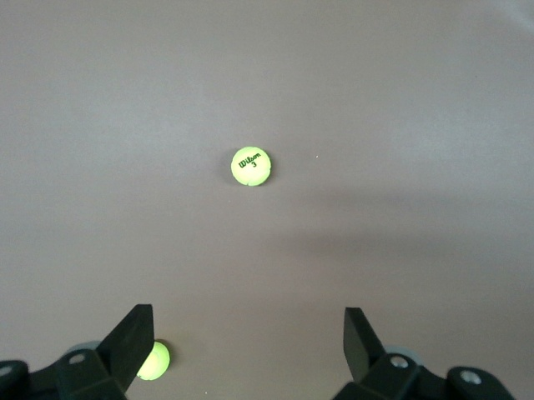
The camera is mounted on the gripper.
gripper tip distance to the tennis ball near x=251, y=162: 40.0 cm.
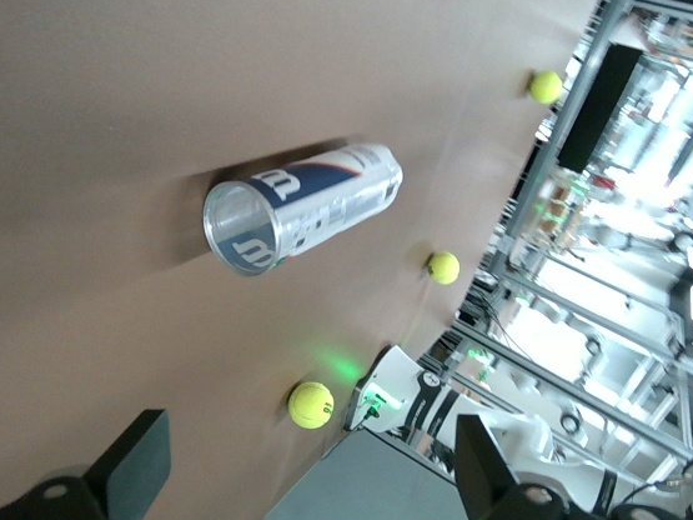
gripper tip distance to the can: 22.2 cm.
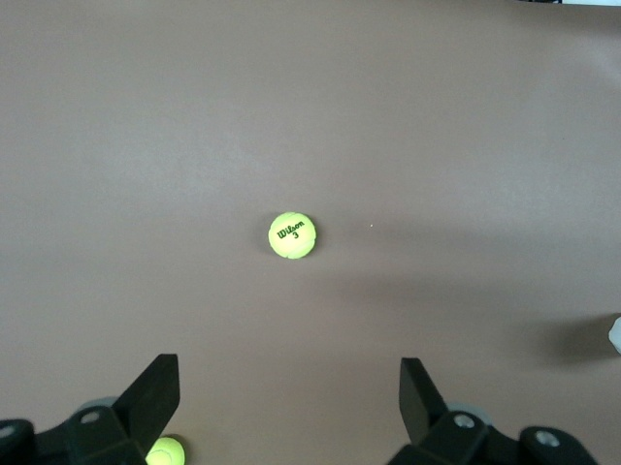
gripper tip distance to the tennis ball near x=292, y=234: 37.1 cm.
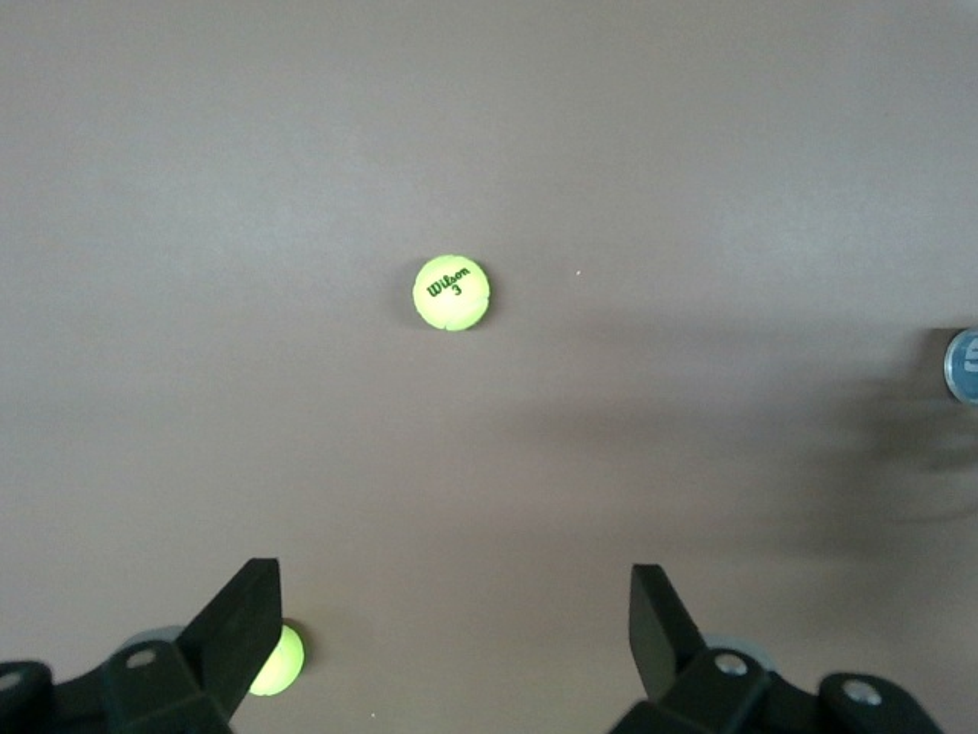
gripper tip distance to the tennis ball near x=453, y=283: 37.8 cm.
